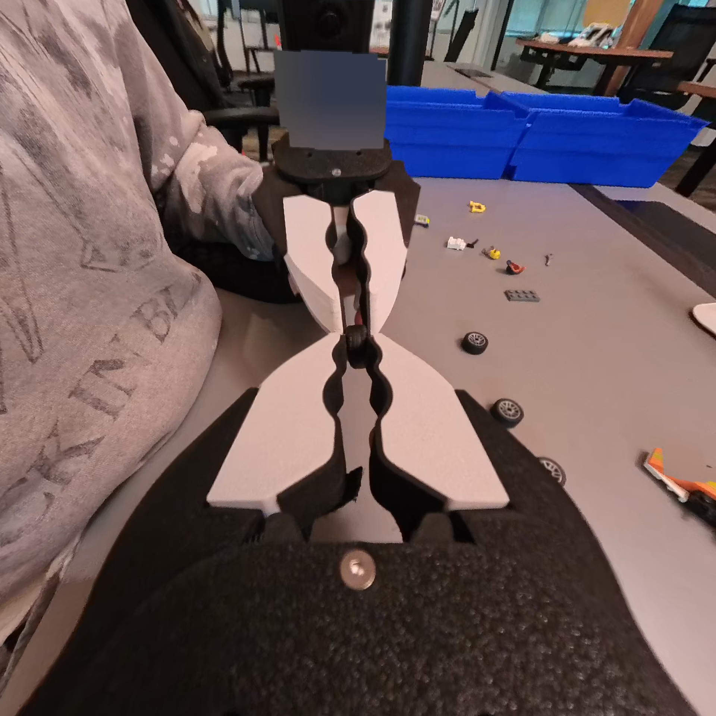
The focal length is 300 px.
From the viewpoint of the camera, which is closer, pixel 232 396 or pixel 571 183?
pixel 232 396

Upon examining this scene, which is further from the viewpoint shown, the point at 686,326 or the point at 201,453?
the point at 686,326

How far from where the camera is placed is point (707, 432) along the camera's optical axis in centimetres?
22.3

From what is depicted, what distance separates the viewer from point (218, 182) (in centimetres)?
29.2

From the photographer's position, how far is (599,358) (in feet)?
0.884

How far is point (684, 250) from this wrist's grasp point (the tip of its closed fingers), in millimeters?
539

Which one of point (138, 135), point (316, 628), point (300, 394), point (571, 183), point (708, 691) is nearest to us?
point (316, 628)

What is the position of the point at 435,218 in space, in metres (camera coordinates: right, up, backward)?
(0.115, 0.207, -0.447)

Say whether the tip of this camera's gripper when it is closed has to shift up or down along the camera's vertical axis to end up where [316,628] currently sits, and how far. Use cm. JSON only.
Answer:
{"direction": "down", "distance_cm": 4.7}

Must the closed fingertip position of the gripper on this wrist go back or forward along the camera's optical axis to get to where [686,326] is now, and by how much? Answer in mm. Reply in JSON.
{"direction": "forward", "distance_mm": 160}

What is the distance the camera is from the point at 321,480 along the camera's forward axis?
0.069 meters

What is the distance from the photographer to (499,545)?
5.6 centimetres

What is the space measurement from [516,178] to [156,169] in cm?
58.6

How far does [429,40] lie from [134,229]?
20.683 feet

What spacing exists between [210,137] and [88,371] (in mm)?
301

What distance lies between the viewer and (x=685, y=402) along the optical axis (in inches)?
9.48

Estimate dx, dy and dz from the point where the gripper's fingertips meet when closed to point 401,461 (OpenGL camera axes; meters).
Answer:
(0.010, -0.033, 0.072)

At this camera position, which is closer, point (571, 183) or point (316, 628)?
point (316, 628)

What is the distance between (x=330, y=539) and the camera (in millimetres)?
168

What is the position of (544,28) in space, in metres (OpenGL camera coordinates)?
(2.917, 5.154, -4.705)

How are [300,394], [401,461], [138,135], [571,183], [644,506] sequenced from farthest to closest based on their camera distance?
[571,183] > [138,135] > [644,506] > [300,394] > [401,461]

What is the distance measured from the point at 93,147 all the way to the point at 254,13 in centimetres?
583.6

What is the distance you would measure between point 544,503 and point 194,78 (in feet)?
4.560

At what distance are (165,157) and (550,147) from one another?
59.3 centimetres

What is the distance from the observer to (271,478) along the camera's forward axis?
68 mm

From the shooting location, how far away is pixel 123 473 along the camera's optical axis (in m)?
0.169

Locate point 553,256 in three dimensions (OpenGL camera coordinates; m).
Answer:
(0.248, 0.129, -0.382)
